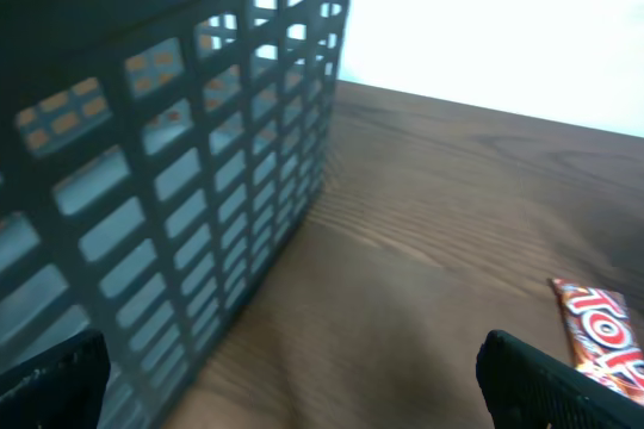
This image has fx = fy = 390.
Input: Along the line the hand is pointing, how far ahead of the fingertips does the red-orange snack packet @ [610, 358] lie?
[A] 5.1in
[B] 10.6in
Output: A
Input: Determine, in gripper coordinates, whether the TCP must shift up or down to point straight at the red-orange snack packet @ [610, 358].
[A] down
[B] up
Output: A
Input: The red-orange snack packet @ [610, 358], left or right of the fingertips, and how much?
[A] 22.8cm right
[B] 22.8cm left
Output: A
